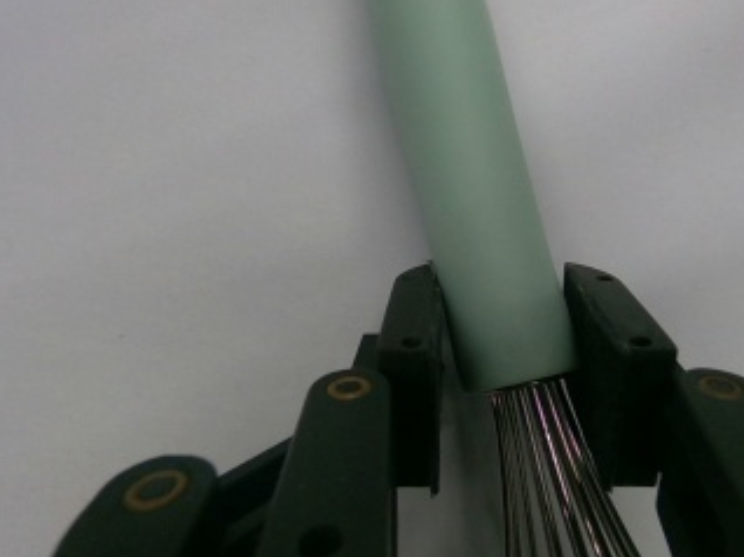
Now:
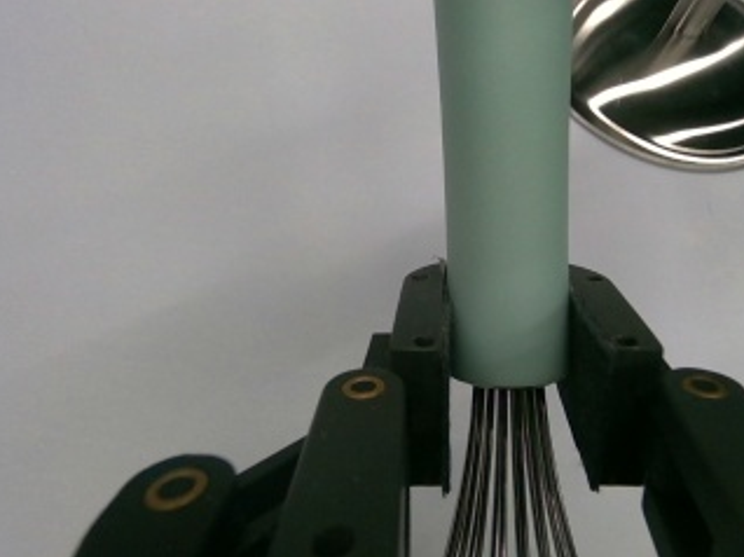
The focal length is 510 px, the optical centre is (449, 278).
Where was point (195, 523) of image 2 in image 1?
on the gripper
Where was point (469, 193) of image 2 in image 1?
moved
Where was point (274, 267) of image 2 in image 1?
[291, 178]
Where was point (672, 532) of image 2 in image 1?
on the gripper
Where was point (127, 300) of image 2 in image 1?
[50, 222]
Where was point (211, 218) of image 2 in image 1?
[185, 83]
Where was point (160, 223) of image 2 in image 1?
[99, 86]
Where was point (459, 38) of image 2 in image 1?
moved
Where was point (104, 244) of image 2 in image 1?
[5, 119]
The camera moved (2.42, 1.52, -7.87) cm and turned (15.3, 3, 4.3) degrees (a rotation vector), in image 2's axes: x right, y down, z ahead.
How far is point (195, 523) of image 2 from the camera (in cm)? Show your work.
Same point in image 1: it moves with the camera, so can't triangulate
Depth: about 5.2 cm
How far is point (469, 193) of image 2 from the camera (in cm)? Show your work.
Same point in image 1: it moved, so can't triangulate
Depth: about 8.4 cm
